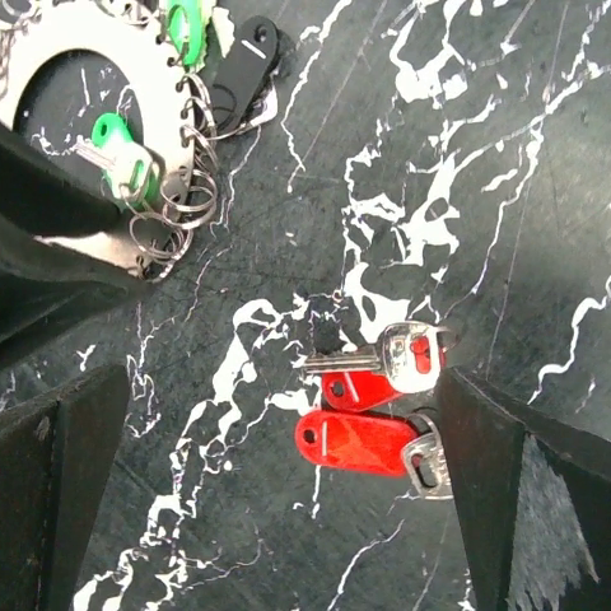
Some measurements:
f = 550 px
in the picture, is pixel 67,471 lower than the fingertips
Yes.
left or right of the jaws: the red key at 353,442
For the red key at 353,442, it's right.
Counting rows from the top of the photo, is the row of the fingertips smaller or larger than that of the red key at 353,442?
The row number is smaller for the fingertips.
